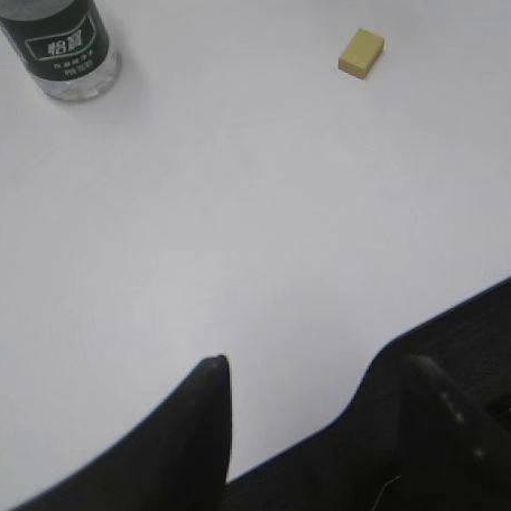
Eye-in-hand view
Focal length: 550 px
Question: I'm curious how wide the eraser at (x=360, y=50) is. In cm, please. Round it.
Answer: 2 centimeters.

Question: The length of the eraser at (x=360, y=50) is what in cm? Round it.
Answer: 3 centimeters.

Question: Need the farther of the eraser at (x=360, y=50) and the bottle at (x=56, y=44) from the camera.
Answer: The eraser.

